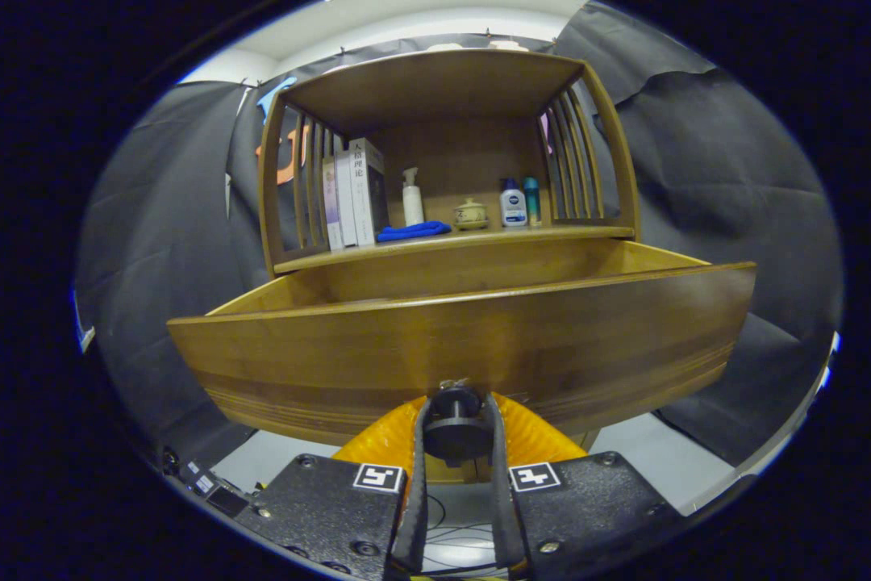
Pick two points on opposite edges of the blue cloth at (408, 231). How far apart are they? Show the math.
Real span ≈ 14.6 cm
Edges: (378, 235), (449, 226)
Span in the image = √((449 − 378)² + (235 − 226)²) = 72 px
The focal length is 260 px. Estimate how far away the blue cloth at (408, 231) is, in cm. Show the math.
Depth = focal length × real span / span in the image = 260 × 14.6 / 72 = 52.7 cm
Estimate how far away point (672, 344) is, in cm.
14.5
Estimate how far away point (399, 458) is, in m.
0.078
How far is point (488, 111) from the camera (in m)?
0.497
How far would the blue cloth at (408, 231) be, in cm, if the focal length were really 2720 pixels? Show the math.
Depth = focal length × real span / span in the image = 2720 × 14.6 / 72 = 551.6 cm
